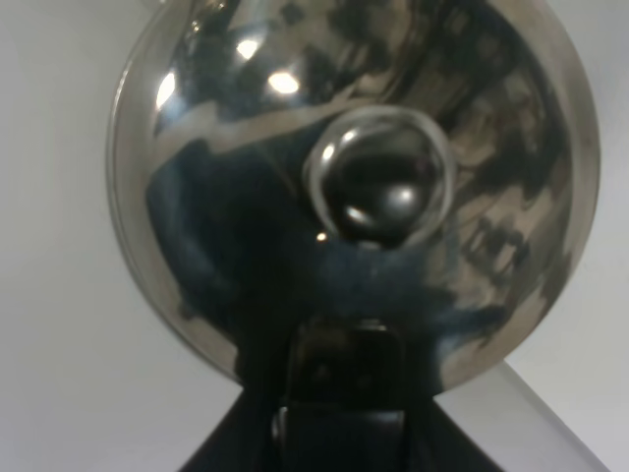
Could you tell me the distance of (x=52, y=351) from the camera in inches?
13.83

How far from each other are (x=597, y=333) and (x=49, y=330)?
292mm

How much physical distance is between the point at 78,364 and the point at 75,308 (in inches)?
1.36

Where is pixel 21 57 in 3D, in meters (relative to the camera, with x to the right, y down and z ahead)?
(-0.153, -0.092, 0.315)

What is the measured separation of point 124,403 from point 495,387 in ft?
0.72

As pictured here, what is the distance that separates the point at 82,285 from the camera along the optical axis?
13.49 inches

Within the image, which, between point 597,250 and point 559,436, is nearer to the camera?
point 597,250

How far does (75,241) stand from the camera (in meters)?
0.34

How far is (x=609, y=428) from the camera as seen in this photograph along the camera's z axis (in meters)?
0.33

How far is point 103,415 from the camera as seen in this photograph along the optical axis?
1.185ft

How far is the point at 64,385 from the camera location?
0.36 m

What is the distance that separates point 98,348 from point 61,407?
46 mm

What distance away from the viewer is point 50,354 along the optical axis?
35.2 centimetres

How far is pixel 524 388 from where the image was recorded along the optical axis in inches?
13.56

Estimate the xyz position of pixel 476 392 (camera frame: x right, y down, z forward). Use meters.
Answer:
(0.096, 0.094, 0.358)

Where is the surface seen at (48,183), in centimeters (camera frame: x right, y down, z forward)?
(-14.6, -2.8, 33.0)

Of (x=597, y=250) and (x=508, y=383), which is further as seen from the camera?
(x=508, y=383)

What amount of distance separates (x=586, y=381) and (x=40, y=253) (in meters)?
0.30

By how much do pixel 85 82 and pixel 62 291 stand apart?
118 mm

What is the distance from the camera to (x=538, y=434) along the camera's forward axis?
1.184 feet
